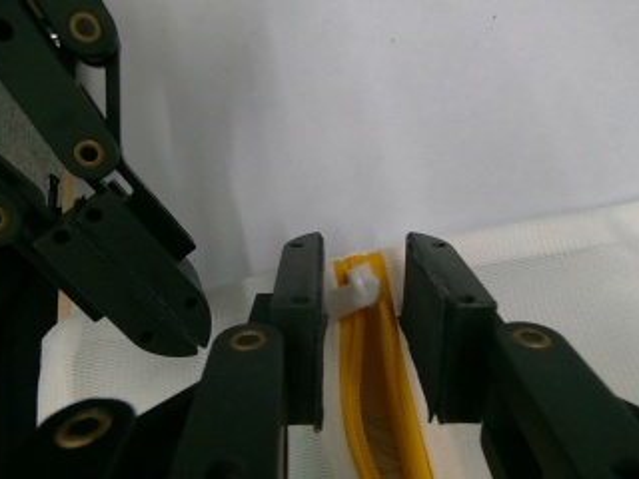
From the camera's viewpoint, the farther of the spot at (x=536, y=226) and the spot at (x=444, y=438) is the spot at (x=536, y=226).
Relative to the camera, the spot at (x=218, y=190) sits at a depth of 134 mm.
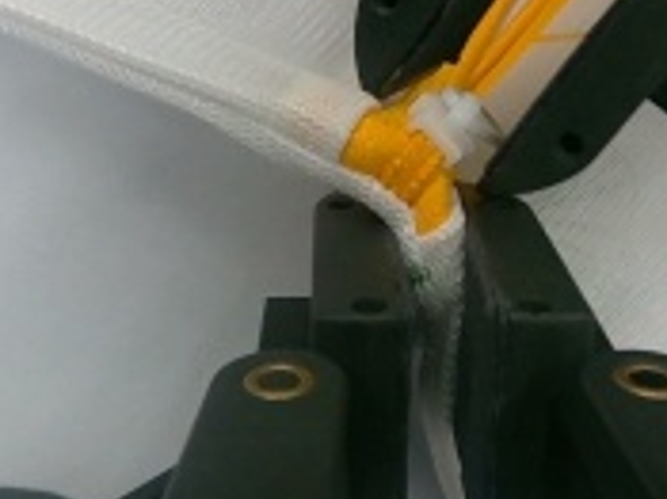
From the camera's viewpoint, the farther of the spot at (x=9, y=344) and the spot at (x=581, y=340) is the spot at (x=9, y=344).
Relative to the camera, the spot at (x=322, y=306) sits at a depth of 68 mm.
